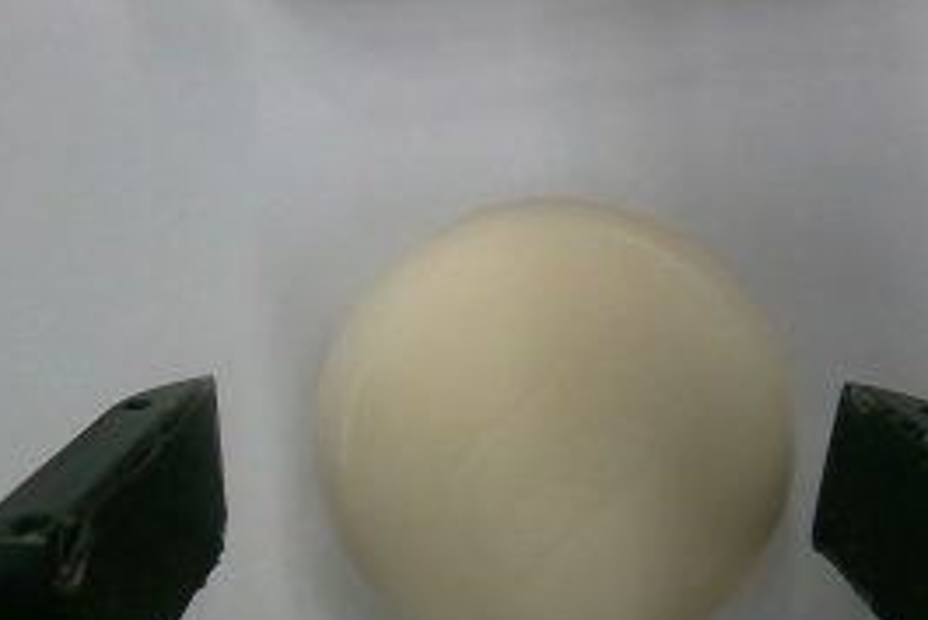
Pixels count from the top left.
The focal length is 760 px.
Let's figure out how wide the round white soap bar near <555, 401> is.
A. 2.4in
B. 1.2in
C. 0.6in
A
